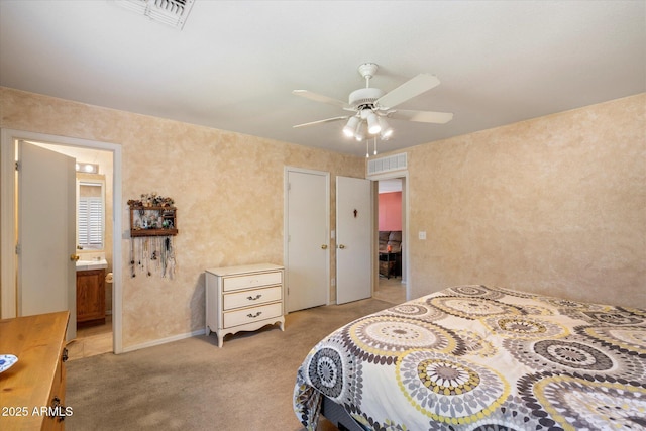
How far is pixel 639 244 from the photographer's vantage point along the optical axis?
246 centimetres

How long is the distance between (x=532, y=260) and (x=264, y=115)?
3.21 meters

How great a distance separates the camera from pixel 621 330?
1.58 meters

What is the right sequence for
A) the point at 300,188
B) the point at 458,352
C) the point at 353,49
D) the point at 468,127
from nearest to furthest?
the point at 458,352 → the point at 353,49 → the point at 468,127 → the point at 300,188

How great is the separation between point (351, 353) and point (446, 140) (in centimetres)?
324

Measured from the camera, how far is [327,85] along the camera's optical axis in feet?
7.29

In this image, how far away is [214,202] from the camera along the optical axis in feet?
11.0

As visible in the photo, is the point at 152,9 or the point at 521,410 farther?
the point at 152,9

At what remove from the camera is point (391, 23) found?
5.08 ft

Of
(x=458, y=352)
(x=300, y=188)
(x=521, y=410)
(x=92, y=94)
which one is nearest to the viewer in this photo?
(x=521, y=410)

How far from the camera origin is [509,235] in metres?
3.21

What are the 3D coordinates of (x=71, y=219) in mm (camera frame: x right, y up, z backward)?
(-2715, -44, -3062)

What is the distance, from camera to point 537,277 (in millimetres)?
3008

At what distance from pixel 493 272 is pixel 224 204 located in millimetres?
3278

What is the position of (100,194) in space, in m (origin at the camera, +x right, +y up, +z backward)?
(-3.15, 0.30, -4.02)

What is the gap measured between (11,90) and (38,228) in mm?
1202

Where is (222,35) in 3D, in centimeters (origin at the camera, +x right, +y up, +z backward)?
(-59, 105, -166)

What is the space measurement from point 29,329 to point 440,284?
12.7ft

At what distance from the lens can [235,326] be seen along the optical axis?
3.01 metres

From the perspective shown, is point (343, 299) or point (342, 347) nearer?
point (342, 347)

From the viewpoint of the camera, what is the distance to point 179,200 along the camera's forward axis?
10.2ft

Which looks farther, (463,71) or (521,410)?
(463,71)

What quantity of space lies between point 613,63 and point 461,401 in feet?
8.03
